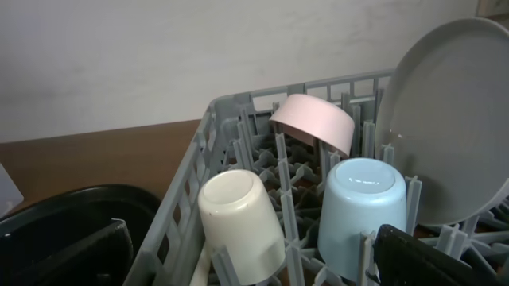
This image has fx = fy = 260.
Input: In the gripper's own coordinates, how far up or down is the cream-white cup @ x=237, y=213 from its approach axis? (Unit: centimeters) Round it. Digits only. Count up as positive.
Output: -6
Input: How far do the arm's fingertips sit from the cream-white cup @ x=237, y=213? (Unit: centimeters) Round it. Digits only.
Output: 11
